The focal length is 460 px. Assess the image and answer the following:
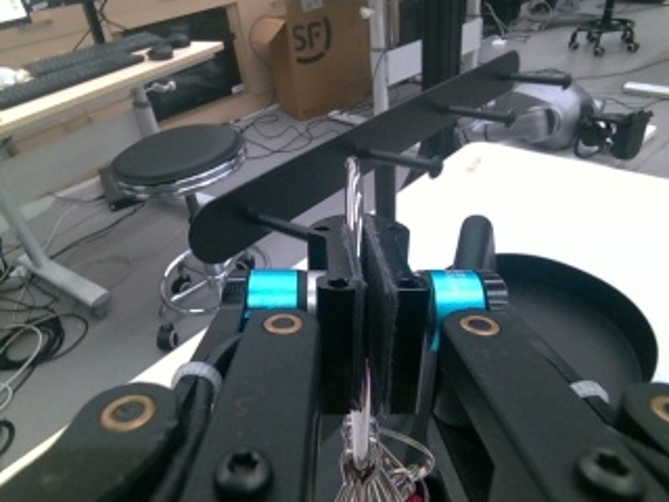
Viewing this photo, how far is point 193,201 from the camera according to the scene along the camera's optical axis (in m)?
1.119

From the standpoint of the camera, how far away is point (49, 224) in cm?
187.9

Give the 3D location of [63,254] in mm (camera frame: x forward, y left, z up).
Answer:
(1684, 1037, -12)

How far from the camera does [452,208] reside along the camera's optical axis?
19.68 inches

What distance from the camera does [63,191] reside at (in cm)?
212.6

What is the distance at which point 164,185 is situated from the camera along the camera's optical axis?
36.87 inches

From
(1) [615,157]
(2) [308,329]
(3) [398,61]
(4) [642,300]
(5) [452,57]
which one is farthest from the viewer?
(3) [398,61]

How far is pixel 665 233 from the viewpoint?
1.411ft

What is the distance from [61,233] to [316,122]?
1366mm

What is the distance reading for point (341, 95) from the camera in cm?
254.2

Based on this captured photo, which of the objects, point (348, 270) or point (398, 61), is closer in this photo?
point (348, 270)

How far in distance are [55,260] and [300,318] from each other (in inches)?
74.52

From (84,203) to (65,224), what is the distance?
0.169 m

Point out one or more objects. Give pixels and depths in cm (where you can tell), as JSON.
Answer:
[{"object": "brown cardboard box", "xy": [320, 53], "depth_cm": 236.6}, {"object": "whisk", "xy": [352, 206]}]

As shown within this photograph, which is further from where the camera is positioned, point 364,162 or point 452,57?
point 452,57

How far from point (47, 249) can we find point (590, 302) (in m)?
1.896

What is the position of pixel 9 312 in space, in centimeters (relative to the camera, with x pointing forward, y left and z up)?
(142.0, 105.9, -20.1)

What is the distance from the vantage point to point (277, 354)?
0.066 metres
